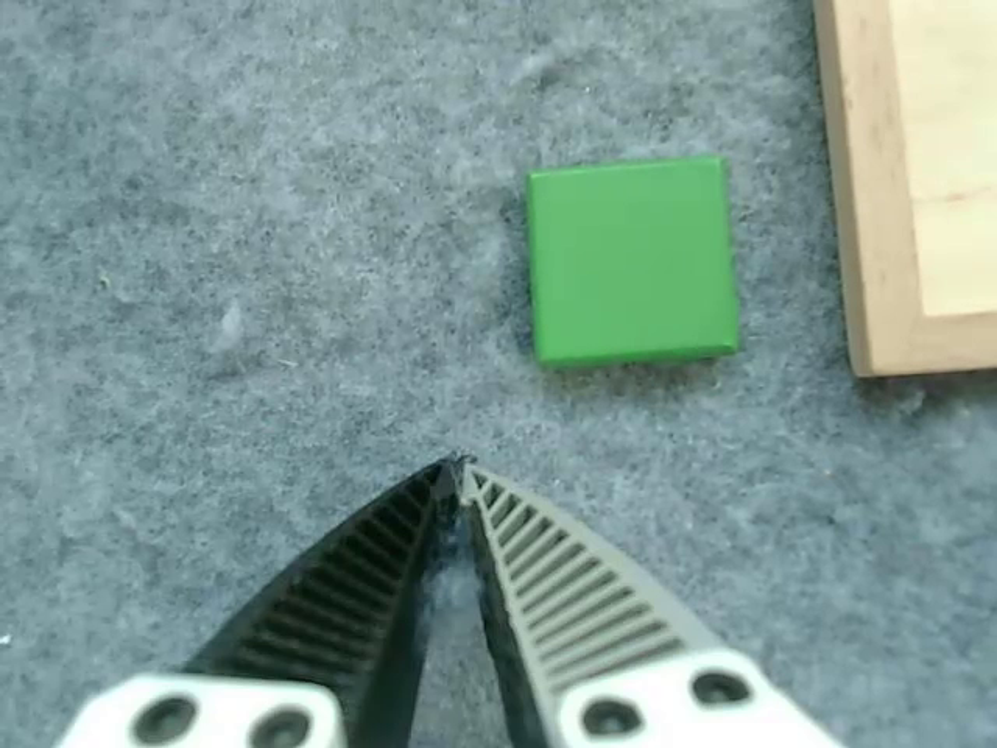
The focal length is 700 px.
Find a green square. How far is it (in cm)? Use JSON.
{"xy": [631, 259], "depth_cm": 12.2}
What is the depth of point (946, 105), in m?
0.12
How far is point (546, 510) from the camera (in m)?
0.11
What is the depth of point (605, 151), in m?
0.13
